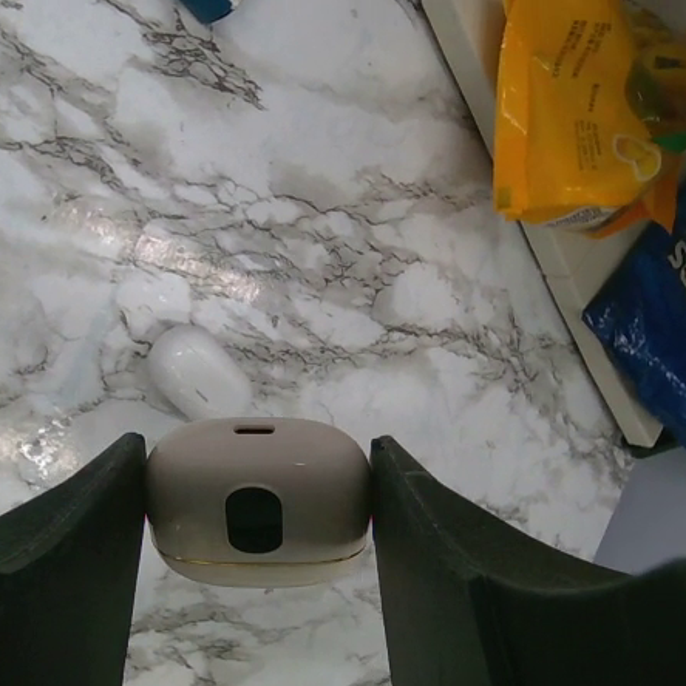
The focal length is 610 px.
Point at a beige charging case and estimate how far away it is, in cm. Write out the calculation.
Pixel: (257, 498)
Edge pixels: (149, 502), (368, 502)
Size in the image = 368 − 149 = 219 px
Actual size ≈ 4.9 cm
Distance = focal length × actual size ÷ size in the image = 610 × 4.9 ÷ 219 = 13.6 cm
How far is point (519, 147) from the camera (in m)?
0.341
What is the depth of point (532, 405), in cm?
52.0
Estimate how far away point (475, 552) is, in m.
0.080
